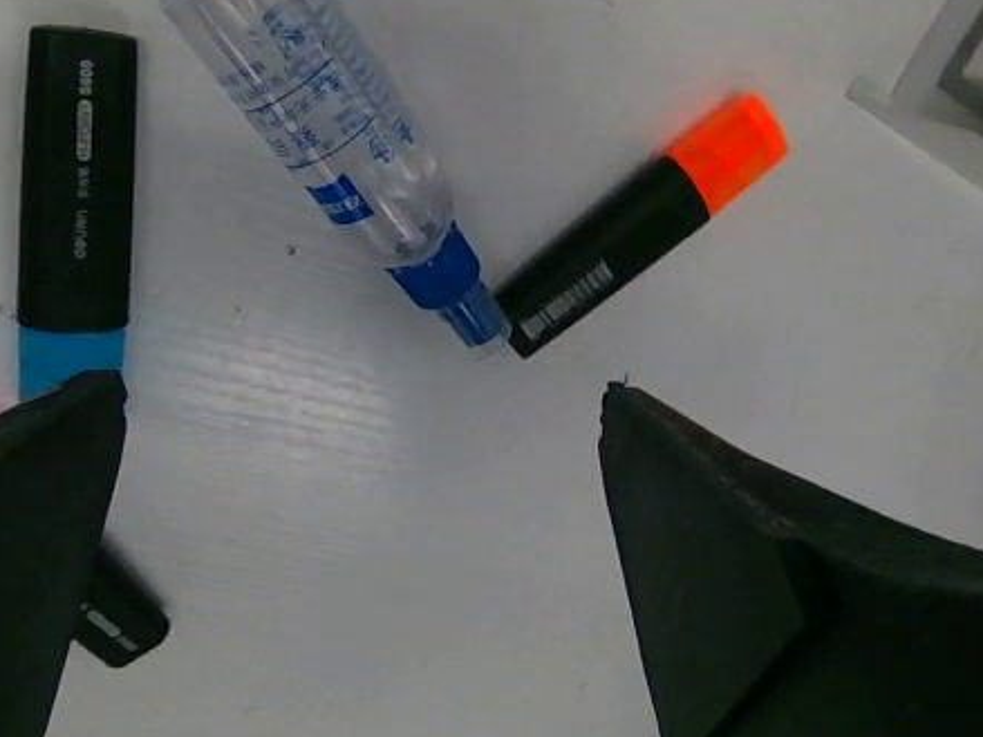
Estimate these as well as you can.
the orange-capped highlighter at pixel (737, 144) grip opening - 0.024 metres
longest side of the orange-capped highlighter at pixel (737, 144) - 0.100 metres
